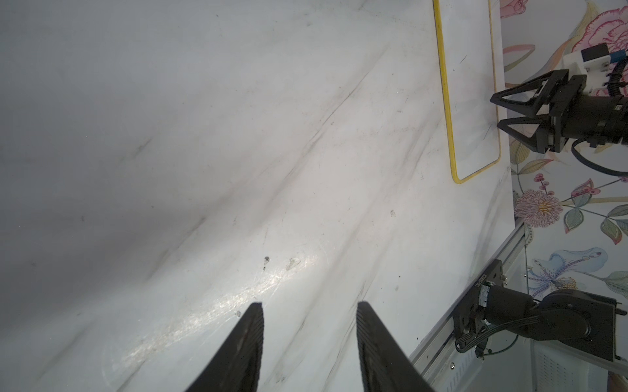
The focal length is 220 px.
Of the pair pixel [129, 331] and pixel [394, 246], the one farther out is pixel [394, 246].
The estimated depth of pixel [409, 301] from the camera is two hundred seventy-seven millimetres.
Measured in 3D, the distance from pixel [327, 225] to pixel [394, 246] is one hundred six millimetres.
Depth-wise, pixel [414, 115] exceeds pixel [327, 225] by seventy-nine millimetres.
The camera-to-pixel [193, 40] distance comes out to one hundred thirty-eight millimetres.
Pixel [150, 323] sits one hundred twenty-eight millimetres from the camera.
